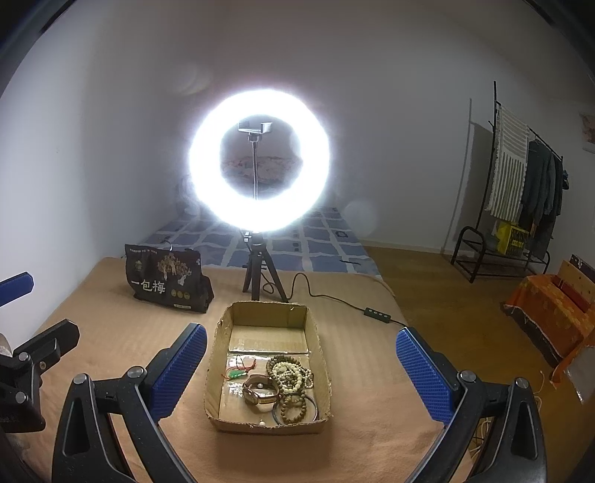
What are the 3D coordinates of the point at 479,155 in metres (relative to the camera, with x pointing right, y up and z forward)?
(1.694, 0.966, 1.497)

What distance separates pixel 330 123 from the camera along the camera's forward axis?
145.7cm

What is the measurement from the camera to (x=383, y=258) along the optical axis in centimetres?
171.1

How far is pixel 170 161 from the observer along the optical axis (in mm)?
1006

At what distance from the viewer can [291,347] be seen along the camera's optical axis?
0.425m

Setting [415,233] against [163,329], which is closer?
[163,329]

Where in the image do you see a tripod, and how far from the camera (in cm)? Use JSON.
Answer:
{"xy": [256, 271], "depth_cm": 48.9}

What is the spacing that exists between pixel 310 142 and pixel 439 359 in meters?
0.376

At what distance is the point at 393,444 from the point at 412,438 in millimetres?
37

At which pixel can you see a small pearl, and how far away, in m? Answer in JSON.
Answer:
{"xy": [260, 385], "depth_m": 0.336}

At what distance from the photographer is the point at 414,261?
68.36 inches

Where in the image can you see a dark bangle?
(298, 411)

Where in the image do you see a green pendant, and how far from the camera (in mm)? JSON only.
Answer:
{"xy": [238, 372], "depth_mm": 358}

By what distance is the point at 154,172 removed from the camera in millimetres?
885

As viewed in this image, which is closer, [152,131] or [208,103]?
[152,131]

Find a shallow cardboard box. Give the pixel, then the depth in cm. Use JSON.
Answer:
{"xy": [218, 372], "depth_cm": 32.4}

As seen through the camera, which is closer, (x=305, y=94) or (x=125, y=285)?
(x=125, y=285)

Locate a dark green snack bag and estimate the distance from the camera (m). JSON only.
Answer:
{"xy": [167, 281], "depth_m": 0.476}

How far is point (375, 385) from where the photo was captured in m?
0.358

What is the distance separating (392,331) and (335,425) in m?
0.285

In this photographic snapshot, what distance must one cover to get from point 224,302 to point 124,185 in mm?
662

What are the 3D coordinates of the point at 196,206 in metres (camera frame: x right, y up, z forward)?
(-0.580, 0.291, 1.171)

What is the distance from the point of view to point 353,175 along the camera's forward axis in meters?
1.637
